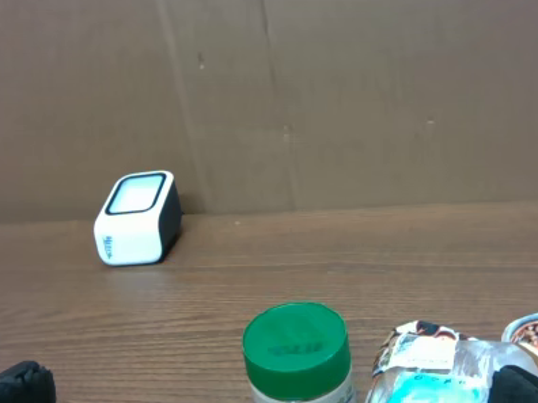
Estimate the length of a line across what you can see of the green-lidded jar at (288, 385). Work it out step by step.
True span ≈ 5.9 cm
Endpoints: (251, 390), (351, 377)
Apparent span = sqrt((351 - 251)^2 + (390 - 377)^2) = 101 px
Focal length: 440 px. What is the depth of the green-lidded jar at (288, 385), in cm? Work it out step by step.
Distance = focal length * true span / apparent span = 440 * 5.9 / 101 = 25.7 cm
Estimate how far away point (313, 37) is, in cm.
55.3
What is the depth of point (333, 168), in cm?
62.3
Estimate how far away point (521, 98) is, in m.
0.526
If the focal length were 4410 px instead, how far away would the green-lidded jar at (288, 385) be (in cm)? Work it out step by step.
Distance = focal length * true span / apparent span = 4410 * 5.9 / 101 = 257.6 cm
